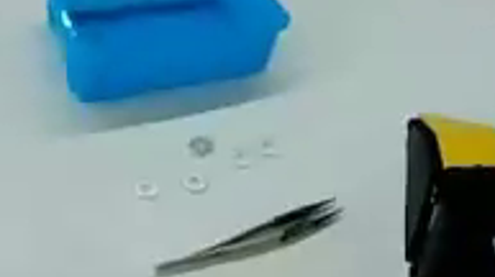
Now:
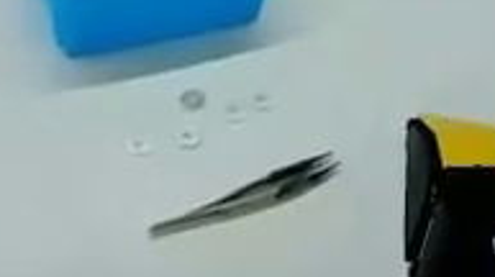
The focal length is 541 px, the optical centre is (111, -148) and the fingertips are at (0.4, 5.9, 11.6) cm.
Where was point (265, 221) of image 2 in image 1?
[268, 263]
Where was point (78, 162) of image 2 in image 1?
[86, 203]
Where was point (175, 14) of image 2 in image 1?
[186, 62]
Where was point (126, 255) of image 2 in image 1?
out of view
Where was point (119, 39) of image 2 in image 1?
[131, 86]
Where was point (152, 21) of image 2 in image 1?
[164, 69]
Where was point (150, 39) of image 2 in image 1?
[160, 86]
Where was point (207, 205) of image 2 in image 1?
[212, 247]
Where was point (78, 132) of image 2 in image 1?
[87, 174]
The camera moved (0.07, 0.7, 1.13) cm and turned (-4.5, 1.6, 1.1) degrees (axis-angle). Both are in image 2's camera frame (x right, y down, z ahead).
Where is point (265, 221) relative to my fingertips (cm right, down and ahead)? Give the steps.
In image 1: (268, 263)
Lens distortion: too large to triangulate
Depth: about 23.8 cm
Right of the camera: about 8.5 cm
Down from the camera: about 20.3 cm
Offset = (right, down, depth) - fingertips = (8.5, 20.3, 23.8) - (0.4, 5.9, 11.6) = (8.1, 14.4, 12.2) cm
Between the fingers? no
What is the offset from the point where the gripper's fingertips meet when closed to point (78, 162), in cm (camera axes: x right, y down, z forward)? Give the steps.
In image 1: (86, 203)
Lens distortion: too large to triangulate
Depth: about 27.5 cm
Right of the camera: about -1.9 cm
Down from the camera: about 17.9 cm
Offset = (right, down, depth) - fingertips = (-1.9, 17.9, 27.5) - (0.4, 5.9, 11.6) = (-2.3, 12.0, 15.9) cm
Between the fingers? no
